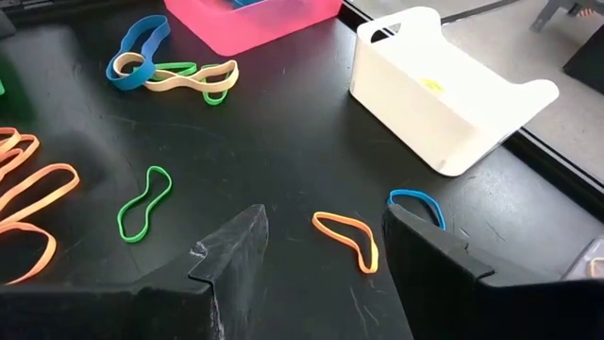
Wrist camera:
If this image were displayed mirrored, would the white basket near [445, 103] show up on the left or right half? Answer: left
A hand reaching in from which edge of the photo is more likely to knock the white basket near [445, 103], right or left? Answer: right
